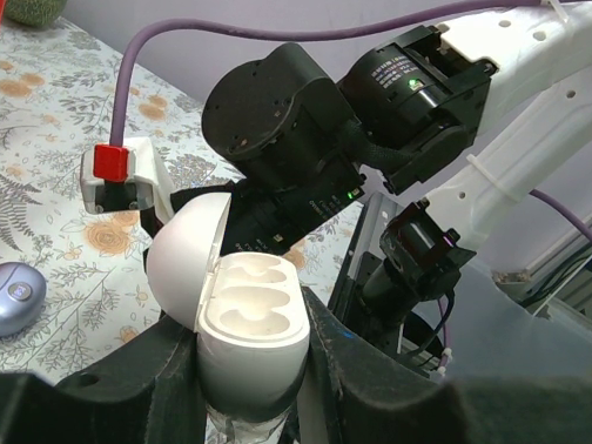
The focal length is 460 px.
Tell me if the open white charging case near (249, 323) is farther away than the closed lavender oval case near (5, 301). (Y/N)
N
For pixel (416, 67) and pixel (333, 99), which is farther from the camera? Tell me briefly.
Probably pixel (416, 67).
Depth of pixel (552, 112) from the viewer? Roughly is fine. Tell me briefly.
Maybe 0.42 m.
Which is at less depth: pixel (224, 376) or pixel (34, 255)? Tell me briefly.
It's pixel (224, 376).
